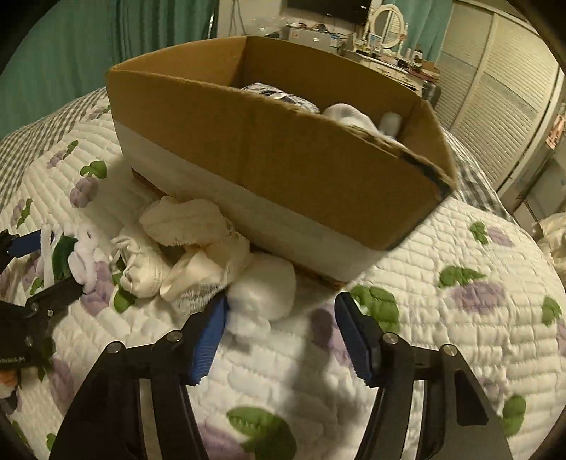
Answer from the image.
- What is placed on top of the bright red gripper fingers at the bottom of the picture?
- The gripper fingers at the bottom of the picture are black, not red, and nothing is placed on top of them.
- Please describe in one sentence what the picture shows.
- The picture shows black gripper parts above a bed with a white floral quilt, on which an open cardboard box stands beside several bundled pale items, with curtains and a mirror in the background.
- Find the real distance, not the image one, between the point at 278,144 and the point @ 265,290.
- 2.6 in.
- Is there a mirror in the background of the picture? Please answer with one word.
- Yes
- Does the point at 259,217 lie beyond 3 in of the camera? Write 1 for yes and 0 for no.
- 1
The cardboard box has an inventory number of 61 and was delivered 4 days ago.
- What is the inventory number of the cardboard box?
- The inventory number of the cardboard box is 61.
